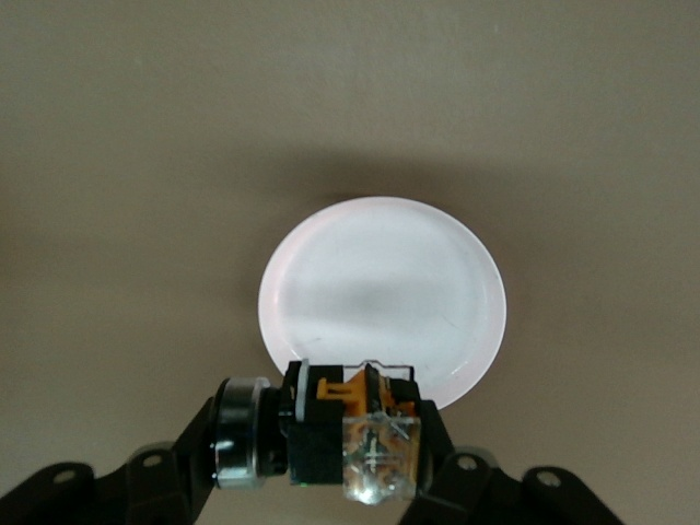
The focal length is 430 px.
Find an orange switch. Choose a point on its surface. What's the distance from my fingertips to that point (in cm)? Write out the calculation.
Where the fingertips would meet: at (325, 418), depth ≈ 16.4 cm
Orange switch: at (345, 432), depth ≈ 12.4 cm
Ahead = object depth - fingertip depth = 12.4 - 16.4 = -4.0 cm
Right of the fingertips ≈ 0.8 cm
Down from the fingertips ≈ -1.0 cm
Distance = sqrt(ahead^2 + right^2 + down^2) = sqrt((-4.0)^2 + 0.8^2 + (-1.0)^2) = 4.2 cm
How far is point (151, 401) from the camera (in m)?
0.384
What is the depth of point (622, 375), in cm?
33.6
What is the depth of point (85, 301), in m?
0.356
